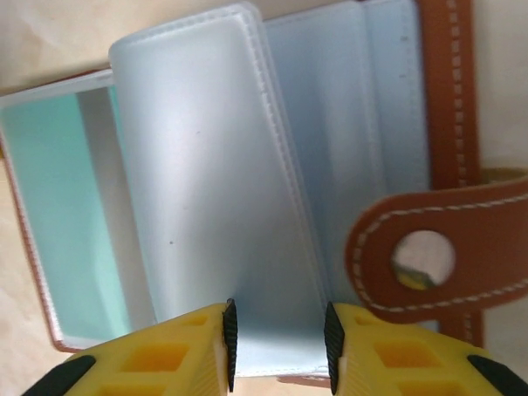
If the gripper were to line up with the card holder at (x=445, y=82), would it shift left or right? right
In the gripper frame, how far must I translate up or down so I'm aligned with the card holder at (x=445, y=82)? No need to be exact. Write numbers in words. six centimetres up
